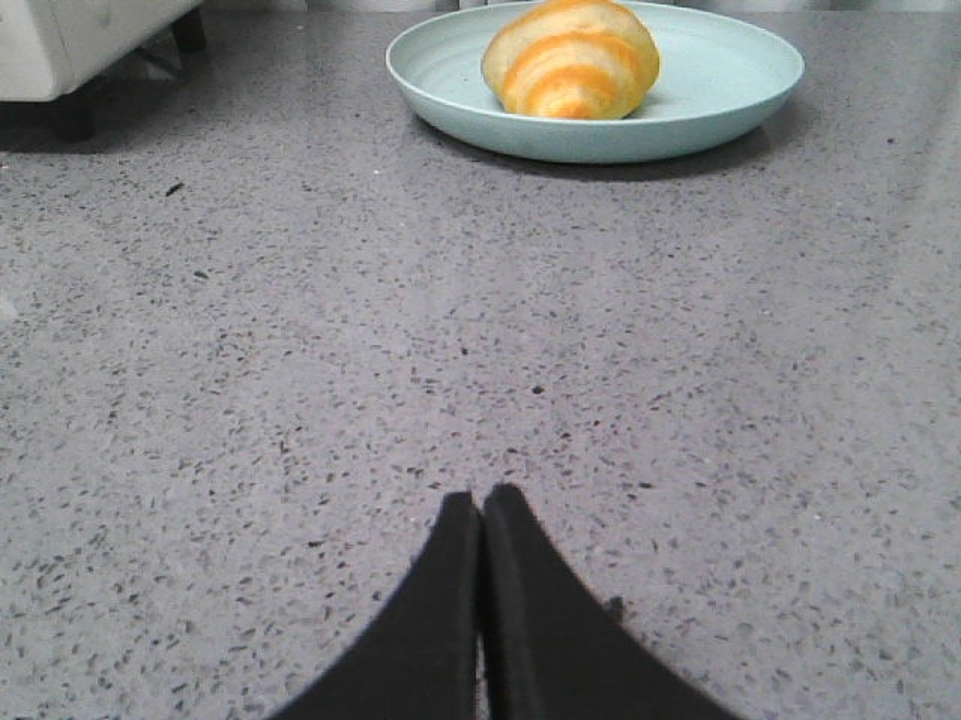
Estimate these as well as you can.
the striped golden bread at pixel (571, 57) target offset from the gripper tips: 4.0 cm right, 7.5 cm up, 24.8 cm forward
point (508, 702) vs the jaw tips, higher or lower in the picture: lower
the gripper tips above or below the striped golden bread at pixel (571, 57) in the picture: below
